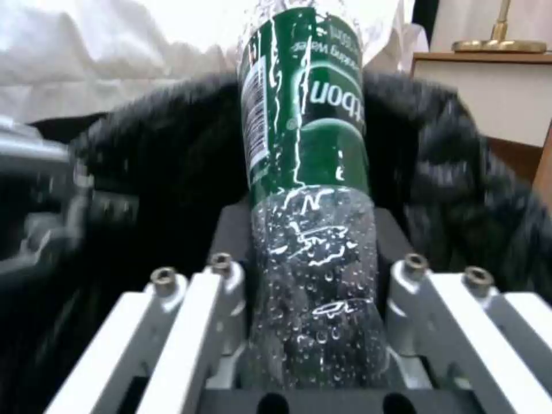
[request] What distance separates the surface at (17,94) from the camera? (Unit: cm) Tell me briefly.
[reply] 40 centimeters from the camera.
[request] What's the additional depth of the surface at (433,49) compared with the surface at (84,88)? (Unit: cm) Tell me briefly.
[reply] Around 72 centimeters, I think.
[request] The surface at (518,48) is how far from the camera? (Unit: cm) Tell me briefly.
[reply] About 77 centimeters from the camera.
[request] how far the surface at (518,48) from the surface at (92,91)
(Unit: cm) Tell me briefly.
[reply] I get 104 centimeters.
